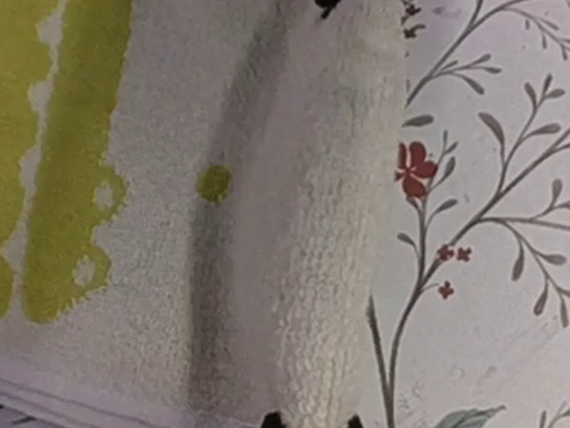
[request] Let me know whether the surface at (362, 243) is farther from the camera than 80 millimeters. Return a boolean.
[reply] true
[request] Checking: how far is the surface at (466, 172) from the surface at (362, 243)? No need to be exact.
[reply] 6 centimeters
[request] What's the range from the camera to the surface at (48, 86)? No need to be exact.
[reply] 16 centimeters
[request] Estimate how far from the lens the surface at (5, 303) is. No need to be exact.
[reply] 14 centimeters
